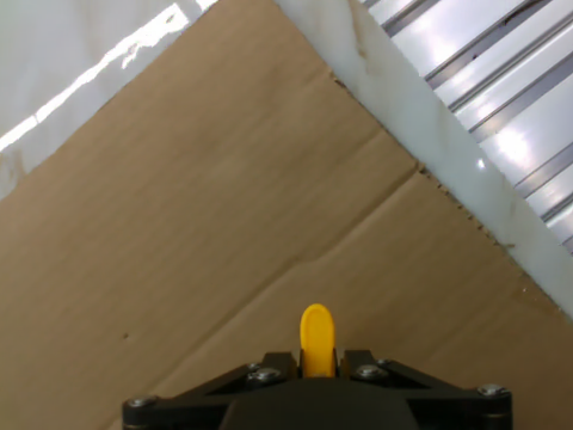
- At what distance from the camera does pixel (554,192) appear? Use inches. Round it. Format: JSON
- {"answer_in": 11}
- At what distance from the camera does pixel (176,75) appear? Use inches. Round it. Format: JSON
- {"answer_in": 12}
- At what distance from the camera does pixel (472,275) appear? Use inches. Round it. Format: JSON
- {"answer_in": 11}
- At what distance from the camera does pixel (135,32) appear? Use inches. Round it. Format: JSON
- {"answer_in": 13}
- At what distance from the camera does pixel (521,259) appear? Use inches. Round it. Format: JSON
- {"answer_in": 11}
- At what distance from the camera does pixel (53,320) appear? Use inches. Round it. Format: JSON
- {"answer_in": 12}
